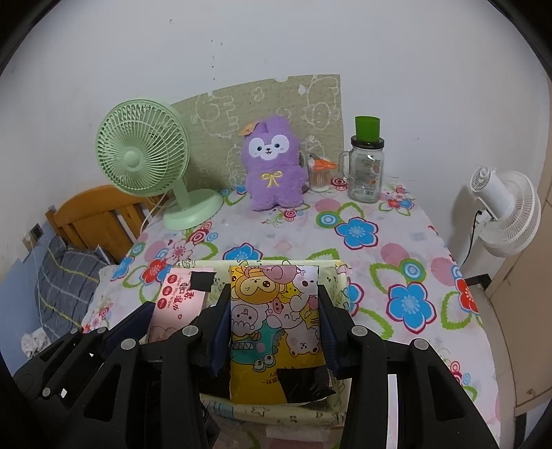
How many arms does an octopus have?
An octopus has eight arms.
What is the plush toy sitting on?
the flowered table
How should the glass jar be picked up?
gently, keeping it upright
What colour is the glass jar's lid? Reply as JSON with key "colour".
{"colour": "green"}
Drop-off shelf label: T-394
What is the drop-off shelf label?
T-394
Find the real distance, not the image one, between the spot at (340,276) and the flowered table at (397,242). I need it in centimetres. No need to be exact. Answer in JSON.
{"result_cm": 21}
